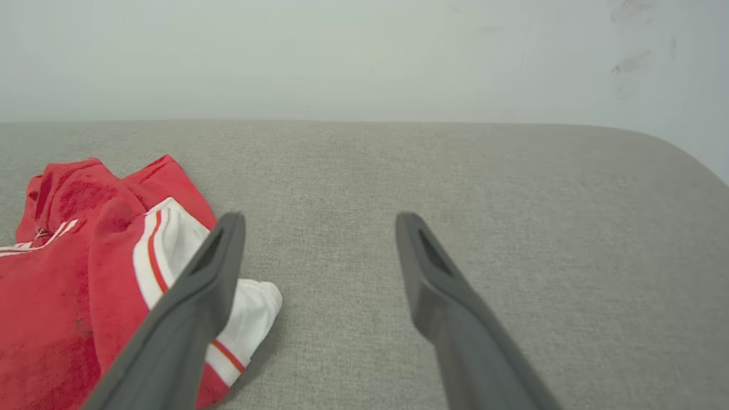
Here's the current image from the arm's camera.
viewer distance to pixel [360, 113]:
0.637 metres
viewer distance to pixel [352, 401]:
0.210 metres
viewer distance to pixel [609, 40]:
0.562 metres
viewer distance to pixel [214, 310]:
0.079 metres
viewer distance to pixel [709, 111]:
0.617 metres
viewer distance to pixel [587, 218]:
0.332 metres
pixel [414, 68] distance to camera:
0.593 metres
pixel [360, 113] ↔ pixel [709, 111] distance:
0.528 metres
